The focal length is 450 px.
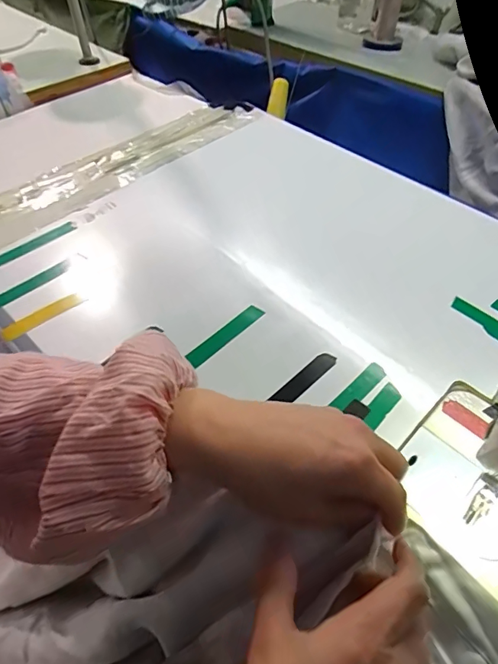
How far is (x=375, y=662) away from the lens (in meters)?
0.200

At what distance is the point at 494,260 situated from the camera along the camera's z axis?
2.206ft

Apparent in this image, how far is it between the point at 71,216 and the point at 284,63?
60.5 cm

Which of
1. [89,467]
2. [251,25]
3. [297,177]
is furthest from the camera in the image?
[251,25]

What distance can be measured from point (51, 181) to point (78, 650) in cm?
52.4

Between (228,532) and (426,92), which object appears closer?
(228,532)

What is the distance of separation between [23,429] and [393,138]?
825mm

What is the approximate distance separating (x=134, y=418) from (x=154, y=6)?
1.208 metres

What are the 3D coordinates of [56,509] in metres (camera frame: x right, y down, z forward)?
(-0.093, 0.086, 0.218)

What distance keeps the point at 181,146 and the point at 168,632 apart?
0.586 m

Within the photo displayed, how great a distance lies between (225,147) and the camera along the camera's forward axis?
2.159 ft

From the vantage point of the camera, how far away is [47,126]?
72.4 cm

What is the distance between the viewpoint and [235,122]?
0.700 meters

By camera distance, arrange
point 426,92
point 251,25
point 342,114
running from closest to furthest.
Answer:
1. point 426,92
2. point 342,114
3. point 251,25

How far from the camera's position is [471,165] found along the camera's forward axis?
729 mm

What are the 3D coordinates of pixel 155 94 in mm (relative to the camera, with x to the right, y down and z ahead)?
(-156, -396, 751)

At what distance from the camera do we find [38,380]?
0.251 metres

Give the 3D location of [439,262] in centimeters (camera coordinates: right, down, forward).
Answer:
(29.9, -10.9, 70.4)

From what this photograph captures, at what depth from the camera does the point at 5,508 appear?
10.42 inches

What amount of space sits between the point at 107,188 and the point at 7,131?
0.272 metres

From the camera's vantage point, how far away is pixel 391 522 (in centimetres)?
25.8

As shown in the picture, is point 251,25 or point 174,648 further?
point 251,25

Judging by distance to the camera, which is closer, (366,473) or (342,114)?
(366,473)
